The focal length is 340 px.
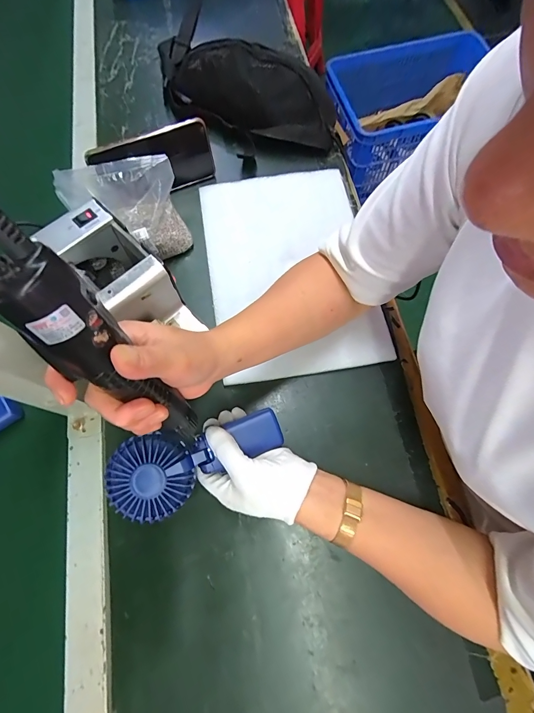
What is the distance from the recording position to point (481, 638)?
0.950 feet

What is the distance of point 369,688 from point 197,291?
478mm

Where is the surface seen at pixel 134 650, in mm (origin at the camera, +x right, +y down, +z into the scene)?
(-130, 288, 330)

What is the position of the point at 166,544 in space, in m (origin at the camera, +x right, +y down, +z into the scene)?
(-0.109, 0.203, 0.366)

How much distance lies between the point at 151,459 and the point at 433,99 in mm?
1740

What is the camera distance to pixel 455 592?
0.301m

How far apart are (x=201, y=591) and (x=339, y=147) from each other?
2.150ft

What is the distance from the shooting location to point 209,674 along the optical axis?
327mm

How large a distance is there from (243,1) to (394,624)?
1.091 meters

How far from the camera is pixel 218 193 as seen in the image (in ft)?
1.712

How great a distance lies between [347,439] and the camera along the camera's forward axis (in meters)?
0.400

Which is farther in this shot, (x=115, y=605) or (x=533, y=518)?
(x=115, y=605)

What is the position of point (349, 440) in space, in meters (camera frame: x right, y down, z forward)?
(0.098, 0.100, 0.400)

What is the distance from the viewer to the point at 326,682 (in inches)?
12.72

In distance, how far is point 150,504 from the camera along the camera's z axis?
0.325 metres

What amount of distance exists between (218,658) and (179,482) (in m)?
0.177

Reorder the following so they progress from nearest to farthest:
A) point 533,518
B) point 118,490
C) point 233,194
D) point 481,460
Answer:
1. point 533,518
2. point 481,460
3. point 118,490
4. point 233,194

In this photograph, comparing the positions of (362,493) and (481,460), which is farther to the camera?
(362,493)

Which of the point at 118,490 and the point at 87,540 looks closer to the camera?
the point at 118,490

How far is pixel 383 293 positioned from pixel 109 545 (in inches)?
15.96

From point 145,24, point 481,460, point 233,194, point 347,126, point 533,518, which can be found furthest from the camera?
point 347,126

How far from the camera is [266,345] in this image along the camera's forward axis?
0.328 metres

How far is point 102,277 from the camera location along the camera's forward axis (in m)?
0.406
